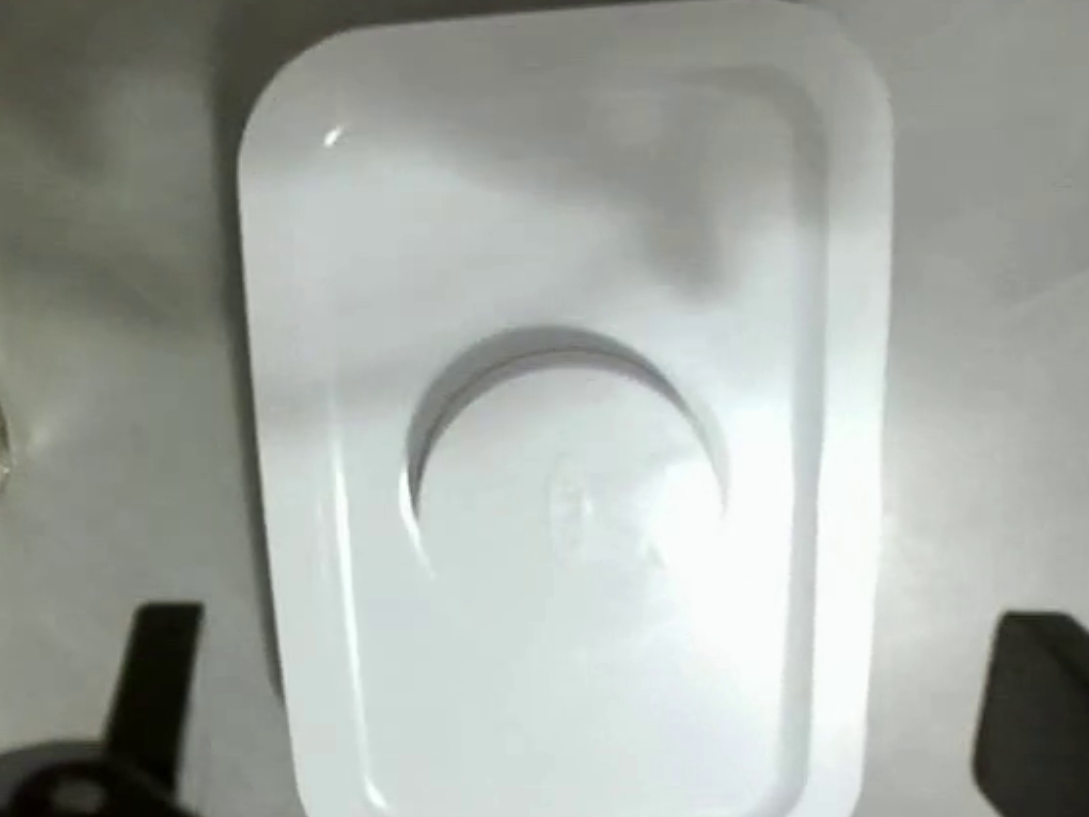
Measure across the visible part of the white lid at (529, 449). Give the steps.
True size ~ 12.0 cm
Edges: (256, 462), (883, 434)
Size in the image = sqrt((883 - 256)**2 + (462 - 434)**2) = 628 px
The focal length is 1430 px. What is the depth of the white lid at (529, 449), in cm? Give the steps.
Depth = focal length * true size / size in the image = 1430 * 12.0 / 628 = 27.3 cm
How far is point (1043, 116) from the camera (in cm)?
25.7
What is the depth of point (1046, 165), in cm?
26.0
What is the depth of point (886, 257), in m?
0.264
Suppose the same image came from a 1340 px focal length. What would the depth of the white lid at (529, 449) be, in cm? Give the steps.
Depth = focal length * true size / size in the image = 1340 * 12.0 / 628 = 25.6 cm
